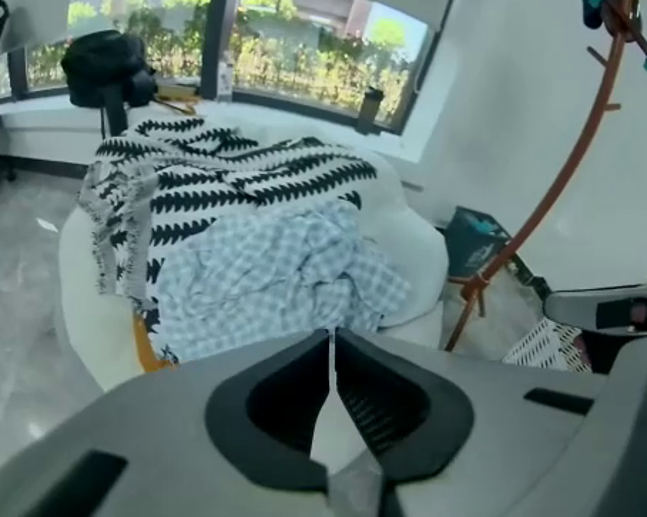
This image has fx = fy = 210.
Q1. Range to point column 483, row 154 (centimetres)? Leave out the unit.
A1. 70.7

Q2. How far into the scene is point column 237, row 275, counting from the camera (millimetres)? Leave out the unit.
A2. 296

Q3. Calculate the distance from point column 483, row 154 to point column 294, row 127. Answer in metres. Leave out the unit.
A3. 0.782

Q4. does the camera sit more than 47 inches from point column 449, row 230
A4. nope

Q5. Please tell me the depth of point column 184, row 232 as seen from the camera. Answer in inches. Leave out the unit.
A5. 13.2

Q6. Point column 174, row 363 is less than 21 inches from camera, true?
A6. yep

